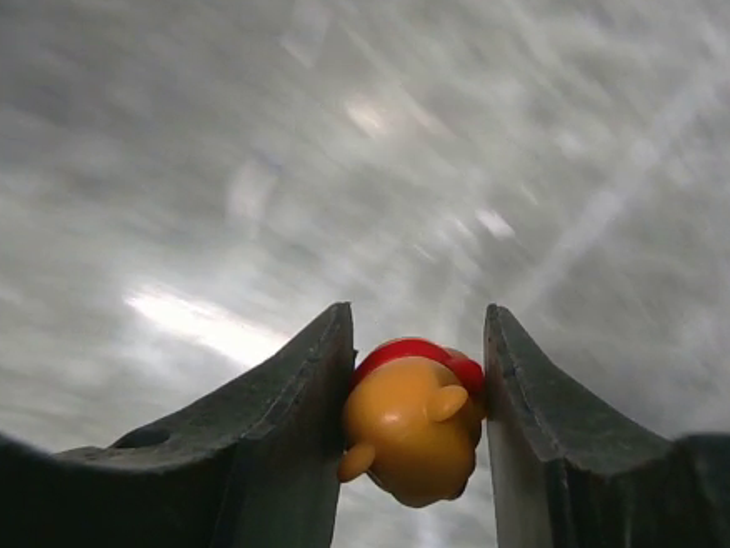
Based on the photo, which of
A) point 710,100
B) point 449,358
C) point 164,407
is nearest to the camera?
point 449,358

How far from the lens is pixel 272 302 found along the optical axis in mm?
240

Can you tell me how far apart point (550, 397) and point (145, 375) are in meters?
0.191

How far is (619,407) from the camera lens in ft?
0.725

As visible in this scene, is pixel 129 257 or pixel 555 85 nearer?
pixel 555 85

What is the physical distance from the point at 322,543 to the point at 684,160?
0.574ft

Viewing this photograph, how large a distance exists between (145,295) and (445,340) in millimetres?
110

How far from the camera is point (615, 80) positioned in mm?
217

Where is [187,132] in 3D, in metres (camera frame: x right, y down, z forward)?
(-0.064, -0.051, 0.243)

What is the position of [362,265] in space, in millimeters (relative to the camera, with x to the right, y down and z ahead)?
(0, -3, 234)

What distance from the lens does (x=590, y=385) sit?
22.2 centimetres

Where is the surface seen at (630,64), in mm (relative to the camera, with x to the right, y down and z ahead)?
(92, -73, 216)

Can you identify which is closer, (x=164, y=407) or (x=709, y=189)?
(x=709, y=189)

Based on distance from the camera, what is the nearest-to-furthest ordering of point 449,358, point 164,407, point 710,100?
point 449,358 < point 710,100 < point 164,407

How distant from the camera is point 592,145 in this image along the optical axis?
219 millimetres

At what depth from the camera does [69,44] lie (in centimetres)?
24.9

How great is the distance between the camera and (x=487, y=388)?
133 millimetres

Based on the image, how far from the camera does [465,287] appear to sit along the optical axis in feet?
0.748

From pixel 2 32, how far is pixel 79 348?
0.396 ft

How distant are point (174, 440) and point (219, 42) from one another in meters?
0.194

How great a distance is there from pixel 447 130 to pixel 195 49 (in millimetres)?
96

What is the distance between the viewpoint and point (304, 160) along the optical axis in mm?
236
